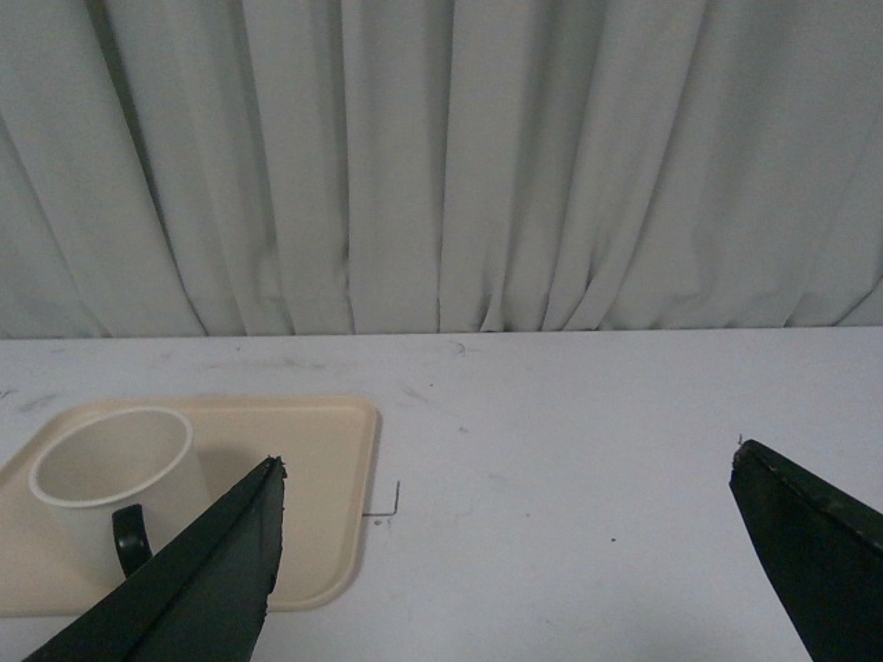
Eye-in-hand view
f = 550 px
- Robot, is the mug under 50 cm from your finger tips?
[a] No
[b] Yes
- [b]
